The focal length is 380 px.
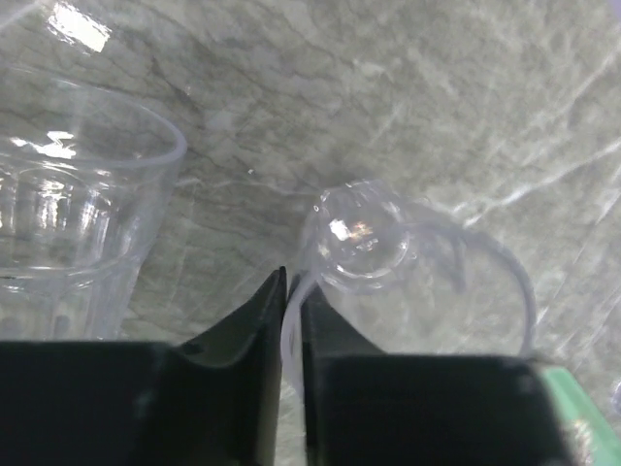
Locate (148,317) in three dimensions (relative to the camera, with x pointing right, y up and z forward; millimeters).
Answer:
(-82, -42, 193)

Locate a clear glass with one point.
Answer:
(361,236)

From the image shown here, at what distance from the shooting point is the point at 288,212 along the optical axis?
0.653 ft

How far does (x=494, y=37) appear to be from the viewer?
0.671 ft

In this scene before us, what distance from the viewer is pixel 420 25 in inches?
7.36

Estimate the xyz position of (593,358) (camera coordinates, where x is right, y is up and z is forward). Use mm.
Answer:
(293, -127, 388)

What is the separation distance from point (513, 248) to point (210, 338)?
25.9cm

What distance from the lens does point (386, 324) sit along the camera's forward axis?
0.255 metres

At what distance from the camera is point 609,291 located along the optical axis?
0.350 meters

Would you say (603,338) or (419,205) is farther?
(603,338)

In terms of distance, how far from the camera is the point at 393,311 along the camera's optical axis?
253 millimetres

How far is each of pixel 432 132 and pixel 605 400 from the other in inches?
17.17

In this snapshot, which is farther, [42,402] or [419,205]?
[419,205]

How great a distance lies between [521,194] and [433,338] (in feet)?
0.390

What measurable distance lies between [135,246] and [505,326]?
284mm

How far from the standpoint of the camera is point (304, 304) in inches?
4.20

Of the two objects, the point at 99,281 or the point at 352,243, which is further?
the point at 352,243

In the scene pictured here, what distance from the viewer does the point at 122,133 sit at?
0.157m
